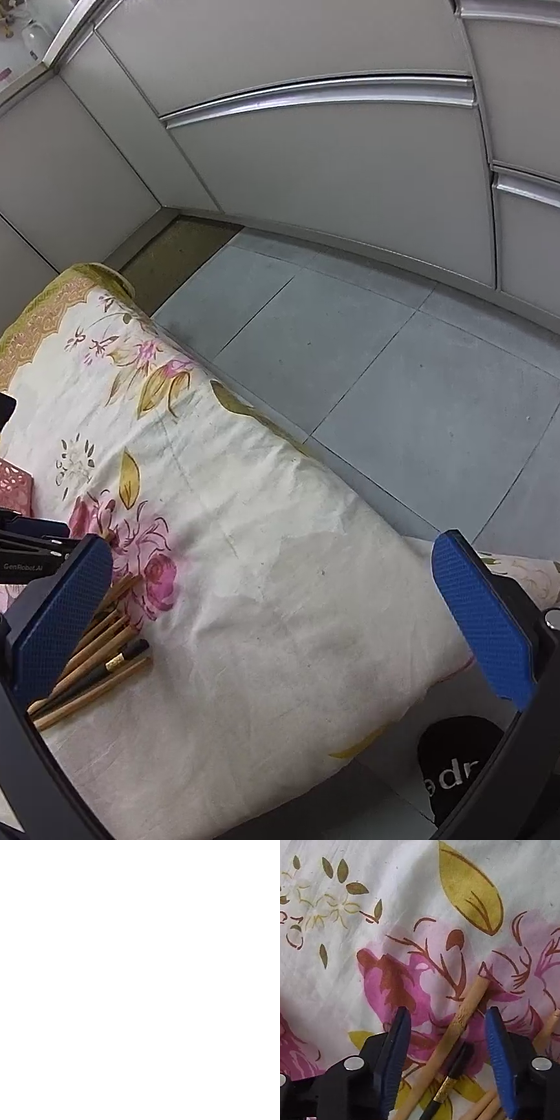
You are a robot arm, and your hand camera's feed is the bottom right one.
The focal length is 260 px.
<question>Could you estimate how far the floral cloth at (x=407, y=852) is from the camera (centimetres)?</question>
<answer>12</answer>
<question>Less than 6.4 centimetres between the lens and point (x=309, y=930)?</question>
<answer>Nope</answer>
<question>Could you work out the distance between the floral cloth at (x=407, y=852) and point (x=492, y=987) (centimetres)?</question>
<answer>8</answer>
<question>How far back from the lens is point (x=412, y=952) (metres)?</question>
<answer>0.13</answer>
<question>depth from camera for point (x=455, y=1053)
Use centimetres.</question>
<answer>14</answer>
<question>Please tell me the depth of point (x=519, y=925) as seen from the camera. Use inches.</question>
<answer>5</answer>
